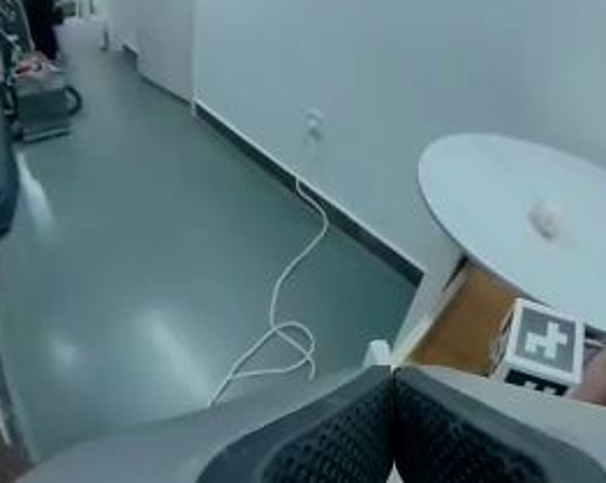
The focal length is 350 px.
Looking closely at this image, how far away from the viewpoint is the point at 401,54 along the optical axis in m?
0.988

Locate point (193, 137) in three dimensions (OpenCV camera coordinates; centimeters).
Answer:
(-67.4, -60.8, 205.8)

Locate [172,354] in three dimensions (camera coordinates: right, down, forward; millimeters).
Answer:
(-396, 341, 1053)

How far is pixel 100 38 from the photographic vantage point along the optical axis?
3.738m

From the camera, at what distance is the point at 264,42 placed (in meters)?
1.496

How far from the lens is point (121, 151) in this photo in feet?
6.163

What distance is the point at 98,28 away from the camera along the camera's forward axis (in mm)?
3691

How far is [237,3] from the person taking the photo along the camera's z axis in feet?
5.110

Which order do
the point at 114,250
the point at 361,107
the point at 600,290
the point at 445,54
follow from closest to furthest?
the point at 600,290 < the point at 445,54 < the point at 361,107 < the point at 114,250

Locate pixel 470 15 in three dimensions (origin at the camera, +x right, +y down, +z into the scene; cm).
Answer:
(44.1, -62.6, 76.3)

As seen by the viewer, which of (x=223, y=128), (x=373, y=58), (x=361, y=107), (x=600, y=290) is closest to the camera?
(x=600, y=290)

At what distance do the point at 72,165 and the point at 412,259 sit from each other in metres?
1.745

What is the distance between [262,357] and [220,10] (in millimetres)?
1738

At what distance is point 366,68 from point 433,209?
2.923 ft

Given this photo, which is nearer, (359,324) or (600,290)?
(600,290)

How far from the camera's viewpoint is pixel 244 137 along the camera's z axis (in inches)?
75.76

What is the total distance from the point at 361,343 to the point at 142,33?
289.0 cm

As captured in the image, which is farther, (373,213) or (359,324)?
(373,213)

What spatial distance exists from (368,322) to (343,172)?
2.004 ft

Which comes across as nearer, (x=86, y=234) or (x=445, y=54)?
(x=445, y=54)

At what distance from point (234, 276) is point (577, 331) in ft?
3.824

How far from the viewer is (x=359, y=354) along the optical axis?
42.90 inches

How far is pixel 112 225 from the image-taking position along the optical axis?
1435mm
